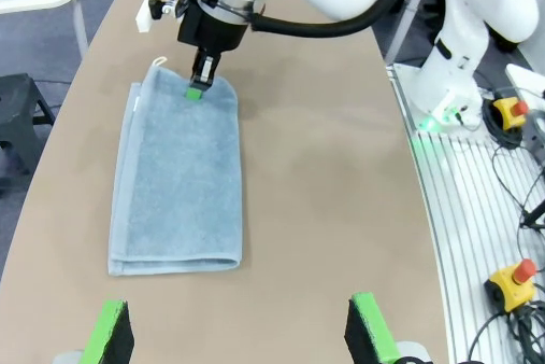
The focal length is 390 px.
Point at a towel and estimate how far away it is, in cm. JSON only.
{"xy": [176, 213], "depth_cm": 51.4}
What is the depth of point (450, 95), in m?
0.797
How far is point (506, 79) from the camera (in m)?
2.375
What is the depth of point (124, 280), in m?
0.464
